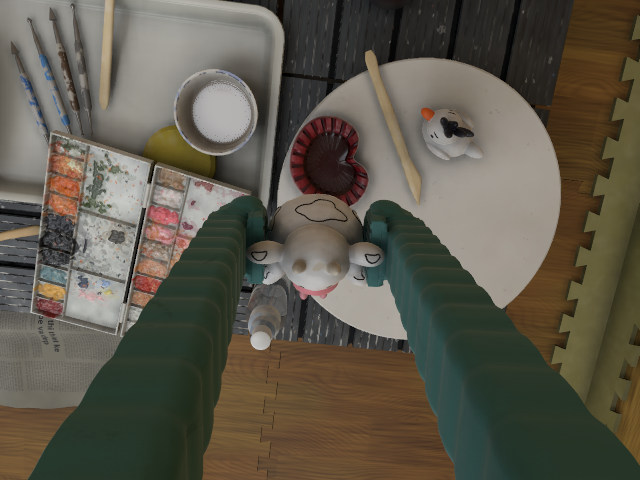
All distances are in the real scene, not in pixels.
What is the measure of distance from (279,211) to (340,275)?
0.05m

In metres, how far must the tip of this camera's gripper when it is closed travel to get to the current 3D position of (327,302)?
0.19

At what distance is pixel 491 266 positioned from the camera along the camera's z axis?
482 millimetres

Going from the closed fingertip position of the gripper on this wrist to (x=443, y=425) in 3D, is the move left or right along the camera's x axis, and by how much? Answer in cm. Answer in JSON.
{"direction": "right", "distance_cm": 3.6}

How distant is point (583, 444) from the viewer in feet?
0.29

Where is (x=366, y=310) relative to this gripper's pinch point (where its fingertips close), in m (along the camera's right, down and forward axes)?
(0.049, 0.070, 0.186)

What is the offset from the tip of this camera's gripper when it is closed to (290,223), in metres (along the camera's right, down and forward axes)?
(-0.013, -0.008, -0.029)

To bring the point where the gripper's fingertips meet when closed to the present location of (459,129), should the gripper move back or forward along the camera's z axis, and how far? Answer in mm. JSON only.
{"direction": "forward", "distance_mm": 93}

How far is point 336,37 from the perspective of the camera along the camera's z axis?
19.37 inches

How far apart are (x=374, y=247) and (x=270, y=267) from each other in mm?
64

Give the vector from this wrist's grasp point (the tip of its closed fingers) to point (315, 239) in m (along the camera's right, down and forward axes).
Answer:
(0.000, 0.000, -0.046)

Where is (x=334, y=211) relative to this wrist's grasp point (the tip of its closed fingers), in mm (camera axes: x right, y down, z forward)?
(11, -15, -27)

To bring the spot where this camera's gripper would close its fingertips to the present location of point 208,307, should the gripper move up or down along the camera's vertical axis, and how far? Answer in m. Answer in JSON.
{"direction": "down", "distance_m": 0.020}

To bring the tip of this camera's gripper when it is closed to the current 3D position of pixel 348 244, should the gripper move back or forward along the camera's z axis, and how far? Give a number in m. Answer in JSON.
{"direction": "back", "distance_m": 0.034}

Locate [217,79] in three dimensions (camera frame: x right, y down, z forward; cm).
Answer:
(-9.7, -15.1, 46.9)

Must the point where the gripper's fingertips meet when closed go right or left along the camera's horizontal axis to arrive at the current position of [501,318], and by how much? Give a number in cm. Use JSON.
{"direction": "right", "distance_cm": 5.5}

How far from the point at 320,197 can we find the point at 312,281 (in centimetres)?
5.3

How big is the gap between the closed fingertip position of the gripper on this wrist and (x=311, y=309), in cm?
25.9

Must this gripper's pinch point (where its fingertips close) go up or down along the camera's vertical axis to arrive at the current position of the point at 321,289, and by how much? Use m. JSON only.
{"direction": "down", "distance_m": 0.028}

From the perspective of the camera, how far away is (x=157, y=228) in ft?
1.63
